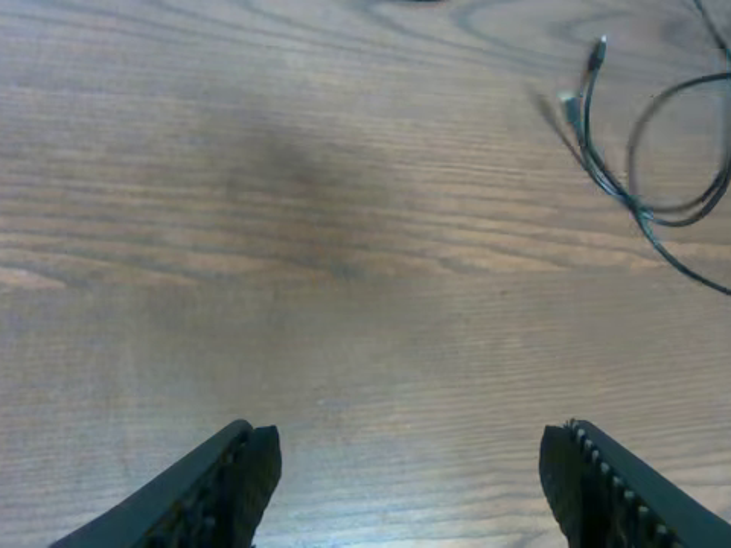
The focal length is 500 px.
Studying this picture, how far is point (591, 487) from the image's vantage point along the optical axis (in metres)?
0.080

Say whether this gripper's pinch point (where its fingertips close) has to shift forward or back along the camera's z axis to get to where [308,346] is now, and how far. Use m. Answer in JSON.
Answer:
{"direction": "forward", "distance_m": 0.234}

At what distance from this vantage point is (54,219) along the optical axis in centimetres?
32.8

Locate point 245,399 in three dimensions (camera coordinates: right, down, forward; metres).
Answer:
(-0.072, 0.077, 0.312)

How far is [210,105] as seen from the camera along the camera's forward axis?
1.226 feet

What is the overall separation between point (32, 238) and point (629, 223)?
17.29 inches

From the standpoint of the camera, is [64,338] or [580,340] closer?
[64,338]

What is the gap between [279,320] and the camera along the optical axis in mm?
331

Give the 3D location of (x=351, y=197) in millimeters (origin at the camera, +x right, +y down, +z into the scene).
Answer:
(-10, -57, 368)

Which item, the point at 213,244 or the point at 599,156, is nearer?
the point at 213,244

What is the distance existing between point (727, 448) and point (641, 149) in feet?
0.867

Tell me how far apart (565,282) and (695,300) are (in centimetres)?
12.3

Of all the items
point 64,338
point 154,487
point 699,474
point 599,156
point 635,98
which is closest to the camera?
point 154,487

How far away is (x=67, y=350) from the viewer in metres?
0.305

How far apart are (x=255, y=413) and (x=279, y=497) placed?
51mm

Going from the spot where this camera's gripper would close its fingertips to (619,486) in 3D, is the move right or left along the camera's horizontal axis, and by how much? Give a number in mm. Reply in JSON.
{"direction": "right", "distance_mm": 29}

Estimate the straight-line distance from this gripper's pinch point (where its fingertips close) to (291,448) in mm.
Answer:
230

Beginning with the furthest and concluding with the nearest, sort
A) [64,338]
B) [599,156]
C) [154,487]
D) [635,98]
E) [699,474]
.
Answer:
[635,98] > [599,156] > [699,474] > [64,338] > [154,487]

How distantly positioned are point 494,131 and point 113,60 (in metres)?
0.294

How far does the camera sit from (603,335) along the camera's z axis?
0.367m

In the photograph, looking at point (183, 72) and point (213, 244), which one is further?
point (183, 72)

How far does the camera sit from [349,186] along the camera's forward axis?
371 millimetres

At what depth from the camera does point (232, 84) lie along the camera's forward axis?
382 mm

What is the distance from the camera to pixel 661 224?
0.410 meters

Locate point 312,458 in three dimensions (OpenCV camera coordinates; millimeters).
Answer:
(-31, 113, 307)

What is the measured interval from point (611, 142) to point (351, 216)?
0.256 m

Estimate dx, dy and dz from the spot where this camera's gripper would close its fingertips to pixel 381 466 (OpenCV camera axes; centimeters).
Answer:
(0.2, 8.7, 21.7)
